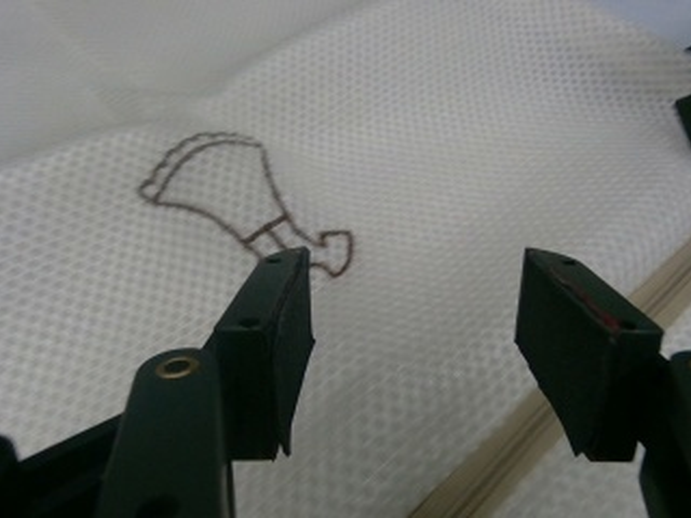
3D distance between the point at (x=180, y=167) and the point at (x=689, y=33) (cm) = 28
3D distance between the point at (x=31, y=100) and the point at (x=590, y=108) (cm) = 25
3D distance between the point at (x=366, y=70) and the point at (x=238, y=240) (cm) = 10
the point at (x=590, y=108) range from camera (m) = 0.21
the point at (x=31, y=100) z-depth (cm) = 21
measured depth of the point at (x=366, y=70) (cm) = 21
